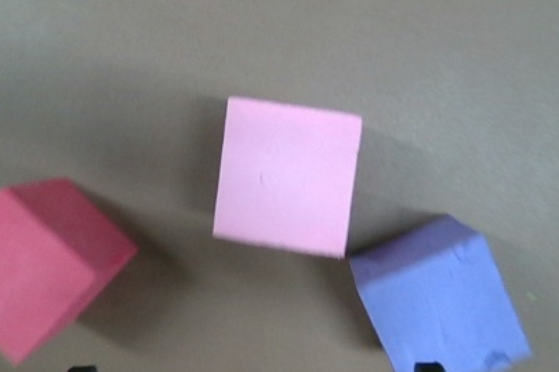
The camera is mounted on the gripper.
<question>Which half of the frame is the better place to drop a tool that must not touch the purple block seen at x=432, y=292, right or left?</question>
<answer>left</answer>
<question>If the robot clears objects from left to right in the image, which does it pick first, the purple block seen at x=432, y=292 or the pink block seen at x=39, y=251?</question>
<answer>the pink block</answer>
